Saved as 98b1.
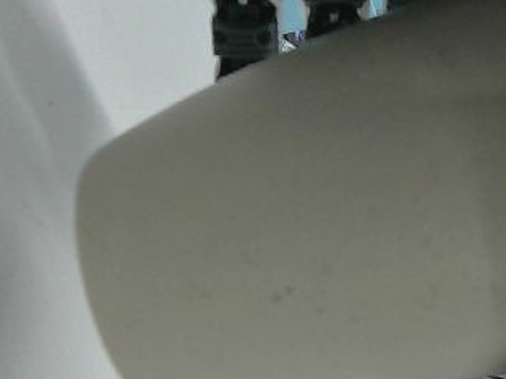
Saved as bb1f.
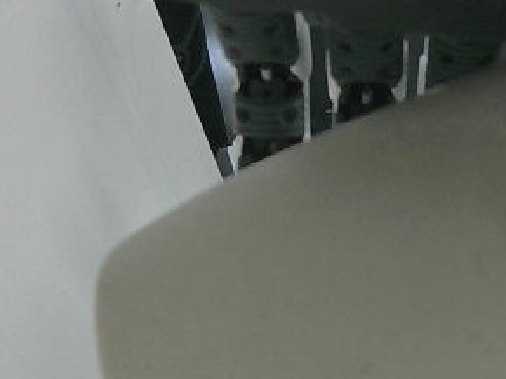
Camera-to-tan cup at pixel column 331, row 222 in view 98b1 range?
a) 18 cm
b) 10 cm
b)
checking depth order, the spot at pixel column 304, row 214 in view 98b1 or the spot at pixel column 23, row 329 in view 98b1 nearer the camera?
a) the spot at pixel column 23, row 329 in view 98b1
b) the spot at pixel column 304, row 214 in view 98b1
b)
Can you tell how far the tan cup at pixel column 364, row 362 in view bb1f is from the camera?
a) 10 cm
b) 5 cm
a)
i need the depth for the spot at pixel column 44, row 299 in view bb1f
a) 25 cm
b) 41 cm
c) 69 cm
b)
